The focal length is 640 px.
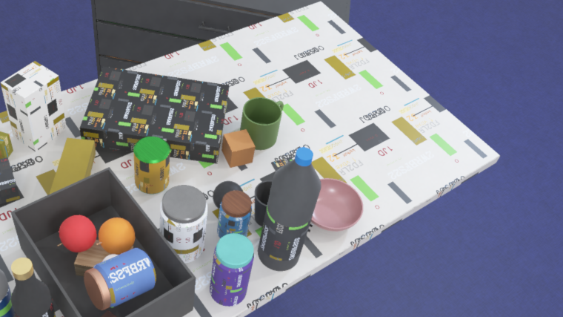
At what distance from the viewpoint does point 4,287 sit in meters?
1.04

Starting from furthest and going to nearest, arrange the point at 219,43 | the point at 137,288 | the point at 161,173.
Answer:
the point at 219,43
the point at 161,173
the point at 137,288

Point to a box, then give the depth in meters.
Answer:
[34,105], 1.316 meters

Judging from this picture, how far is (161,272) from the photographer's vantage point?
124.9 centimetres

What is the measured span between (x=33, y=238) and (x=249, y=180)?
46.9 cm

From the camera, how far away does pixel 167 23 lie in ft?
7.03

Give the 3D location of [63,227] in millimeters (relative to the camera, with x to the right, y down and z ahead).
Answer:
(-401, 127, 1167)

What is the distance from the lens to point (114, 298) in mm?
1074

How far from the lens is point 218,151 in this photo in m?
1.42

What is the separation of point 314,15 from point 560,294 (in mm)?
1476

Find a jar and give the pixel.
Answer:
[234,214]

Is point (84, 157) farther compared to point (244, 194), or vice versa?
point (84, 157)

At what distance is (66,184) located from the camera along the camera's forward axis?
1.30 meters

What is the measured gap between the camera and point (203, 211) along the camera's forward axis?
1.18m

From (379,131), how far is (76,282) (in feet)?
2.65

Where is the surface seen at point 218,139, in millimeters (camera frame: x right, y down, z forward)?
(-142, -43, 1427)

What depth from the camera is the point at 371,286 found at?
2.37 metres

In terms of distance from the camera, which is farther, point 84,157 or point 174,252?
point 84,157

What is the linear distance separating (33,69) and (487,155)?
1082mm
